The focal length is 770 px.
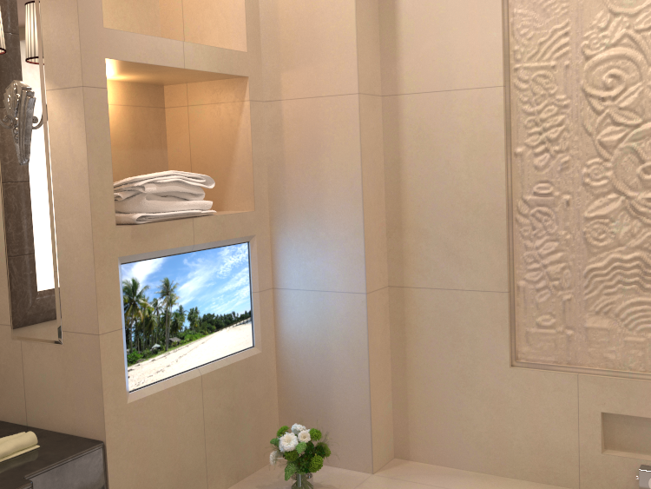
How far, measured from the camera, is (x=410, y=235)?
255cm

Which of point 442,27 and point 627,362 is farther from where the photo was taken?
point 442,27

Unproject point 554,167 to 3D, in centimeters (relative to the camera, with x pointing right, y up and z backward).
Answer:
(69, 23, -229)

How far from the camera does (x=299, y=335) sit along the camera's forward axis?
2644 mm

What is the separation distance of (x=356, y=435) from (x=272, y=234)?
73 centimetres

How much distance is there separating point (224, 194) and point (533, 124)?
106 cm

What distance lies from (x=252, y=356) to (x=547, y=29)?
140 cm

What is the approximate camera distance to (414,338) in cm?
258

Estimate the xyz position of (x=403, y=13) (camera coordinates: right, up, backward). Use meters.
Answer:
(0.25, 0.75, -2.47)

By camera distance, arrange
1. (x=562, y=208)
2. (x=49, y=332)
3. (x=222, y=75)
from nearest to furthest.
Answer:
(x=49, y=332)
(x=562, y=208)
(x=222, y=75)

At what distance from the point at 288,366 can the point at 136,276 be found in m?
0.72

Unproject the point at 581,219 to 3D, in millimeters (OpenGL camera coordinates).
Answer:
(769, 75, -2265)

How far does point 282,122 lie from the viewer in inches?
102

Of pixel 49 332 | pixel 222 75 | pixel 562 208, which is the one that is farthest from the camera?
pixel 222 75

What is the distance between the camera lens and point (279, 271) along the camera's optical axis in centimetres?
266

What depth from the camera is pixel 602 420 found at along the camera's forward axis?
2293 millimetres

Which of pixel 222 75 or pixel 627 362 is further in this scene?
pixel 222 75

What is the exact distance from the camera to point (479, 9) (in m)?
2.33

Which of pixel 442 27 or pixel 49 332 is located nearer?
pixel 49 332

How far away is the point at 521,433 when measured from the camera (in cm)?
242

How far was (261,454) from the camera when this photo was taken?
8.71 feet

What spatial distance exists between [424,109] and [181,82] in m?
0.85

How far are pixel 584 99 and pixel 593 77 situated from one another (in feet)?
0.22
